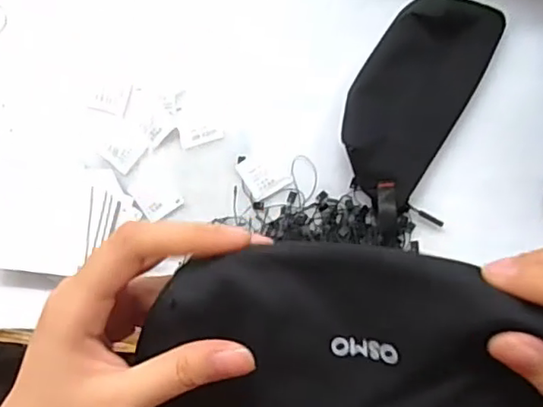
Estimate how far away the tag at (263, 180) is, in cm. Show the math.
Endpoints: (245, 156), (268, 198)
Real size: about 4.5 cm
Size in pixels = sqrt((268 - 245)^2 + (198 - 156)^2) = 48 px
Focal length: about 600 px
Distance from the camera = focal length * real size / size in pixels = 600 * 4.5 / 48 = 56.2 cm
